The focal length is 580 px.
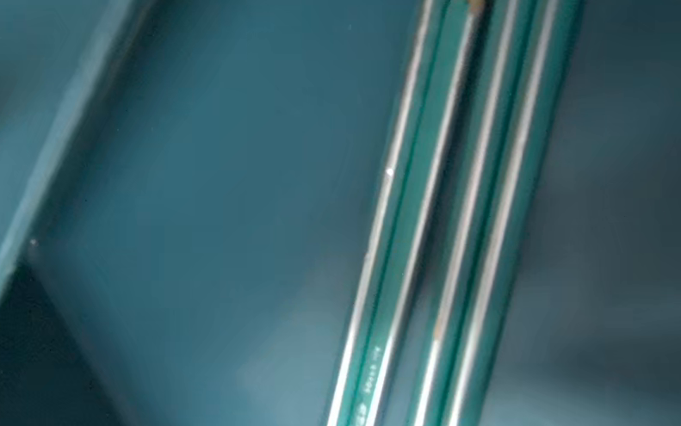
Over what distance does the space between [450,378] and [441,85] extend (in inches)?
2.31

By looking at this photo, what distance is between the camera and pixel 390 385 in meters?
0.14

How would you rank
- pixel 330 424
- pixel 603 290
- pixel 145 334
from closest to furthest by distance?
pixel 603 290, pixel 330 424, pixel 145 334

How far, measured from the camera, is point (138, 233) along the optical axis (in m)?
0.18

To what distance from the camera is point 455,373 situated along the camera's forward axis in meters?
0.13

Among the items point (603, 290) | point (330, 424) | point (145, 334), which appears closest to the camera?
point (603, 290)

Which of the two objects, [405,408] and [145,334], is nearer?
[405,408]

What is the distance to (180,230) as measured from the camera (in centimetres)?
17.3

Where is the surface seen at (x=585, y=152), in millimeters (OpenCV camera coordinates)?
(46, -9, 124)

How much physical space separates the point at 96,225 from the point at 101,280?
18 mm

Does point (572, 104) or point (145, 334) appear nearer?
point (572, 104)

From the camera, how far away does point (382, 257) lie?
14.0cm

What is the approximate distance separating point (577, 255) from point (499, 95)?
3.3cm

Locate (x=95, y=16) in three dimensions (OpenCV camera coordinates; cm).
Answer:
(-3.4, -2.4, 8.1)

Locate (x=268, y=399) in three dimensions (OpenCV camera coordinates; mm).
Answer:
(-20, 49, 157)

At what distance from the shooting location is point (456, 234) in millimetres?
130

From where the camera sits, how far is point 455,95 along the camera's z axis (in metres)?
0.13

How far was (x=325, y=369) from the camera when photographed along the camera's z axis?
14.9 cm

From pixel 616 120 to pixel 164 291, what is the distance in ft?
0.41

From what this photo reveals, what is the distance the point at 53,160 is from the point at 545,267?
96 millimetres

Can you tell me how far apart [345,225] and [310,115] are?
0.03 metres

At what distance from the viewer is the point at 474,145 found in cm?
12.9

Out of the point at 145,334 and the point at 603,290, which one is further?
the point at 145,334
